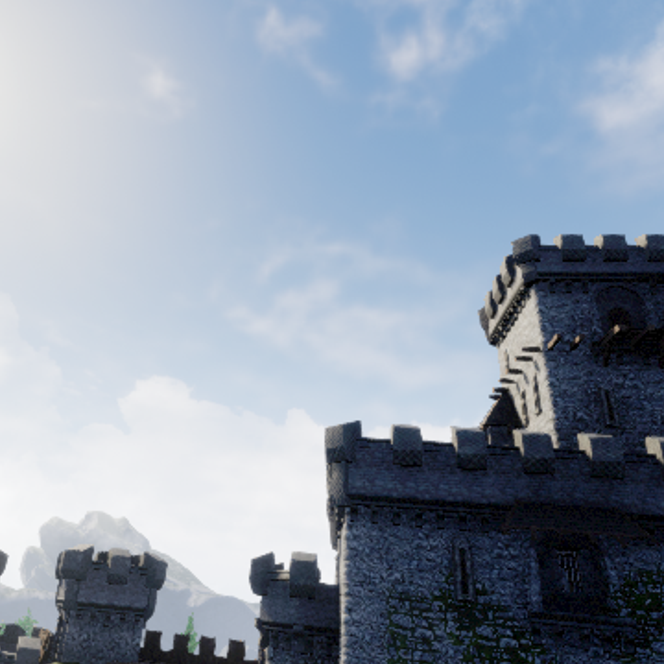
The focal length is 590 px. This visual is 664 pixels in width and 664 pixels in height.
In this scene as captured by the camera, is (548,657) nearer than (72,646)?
Yes

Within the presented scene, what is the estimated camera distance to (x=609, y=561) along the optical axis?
28.8 metres

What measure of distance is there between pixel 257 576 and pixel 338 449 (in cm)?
1005

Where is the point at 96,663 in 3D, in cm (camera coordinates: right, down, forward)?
(-1544, 2151, 3681)

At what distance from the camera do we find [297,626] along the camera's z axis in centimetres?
3114

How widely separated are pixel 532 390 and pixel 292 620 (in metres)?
21.2

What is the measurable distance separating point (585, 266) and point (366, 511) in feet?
75.2

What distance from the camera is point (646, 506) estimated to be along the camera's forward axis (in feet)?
97.1

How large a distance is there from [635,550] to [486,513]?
6.38m

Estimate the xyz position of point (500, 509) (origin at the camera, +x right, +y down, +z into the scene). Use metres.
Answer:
(7.52, 8.29, 29.45)

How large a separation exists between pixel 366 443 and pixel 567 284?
19.1 m

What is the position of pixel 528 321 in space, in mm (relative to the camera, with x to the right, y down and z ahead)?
(12657, -714, 42307)

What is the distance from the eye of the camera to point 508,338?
4699 centimetres

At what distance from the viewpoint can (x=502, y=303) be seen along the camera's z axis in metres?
46.8

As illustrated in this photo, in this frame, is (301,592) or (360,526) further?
(301,592)

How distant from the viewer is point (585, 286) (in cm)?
4123

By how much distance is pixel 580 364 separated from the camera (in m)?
39.0

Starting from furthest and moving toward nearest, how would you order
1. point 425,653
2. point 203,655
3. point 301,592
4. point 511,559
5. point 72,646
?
1. point 203,655
2. point 72,646
3. point 301,592
4. point 511,559
5. point 425,653

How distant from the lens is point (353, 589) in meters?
28.0

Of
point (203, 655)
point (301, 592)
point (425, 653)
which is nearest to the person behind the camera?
point (425, 653)

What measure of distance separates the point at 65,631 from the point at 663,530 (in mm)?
34784

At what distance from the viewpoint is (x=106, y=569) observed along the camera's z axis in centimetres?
3846

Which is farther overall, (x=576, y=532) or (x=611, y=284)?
(x=611, y=284)
